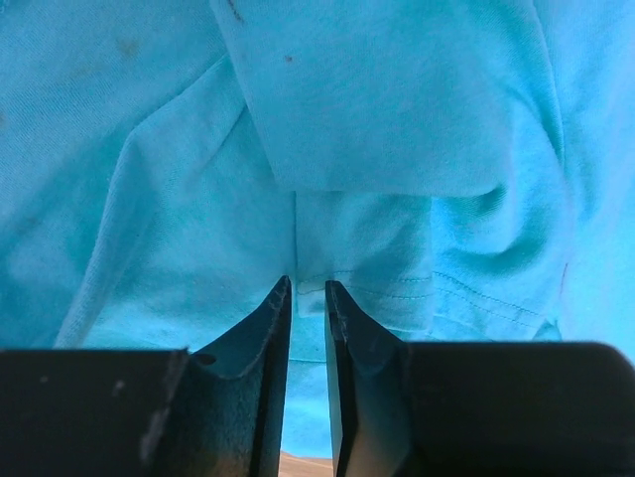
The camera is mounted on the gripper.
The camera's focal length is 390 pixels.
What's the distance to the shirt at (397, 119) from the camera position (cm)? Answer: 11.3 centimetres
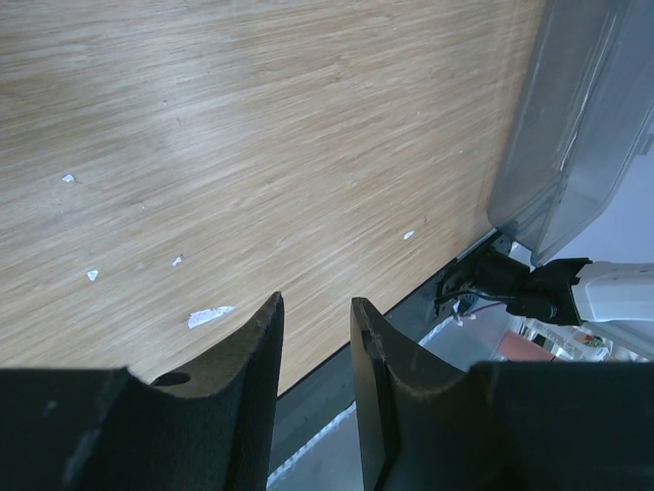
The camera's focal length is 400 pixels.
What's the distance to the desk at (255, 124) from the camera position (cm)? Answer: 23.8 centimetres
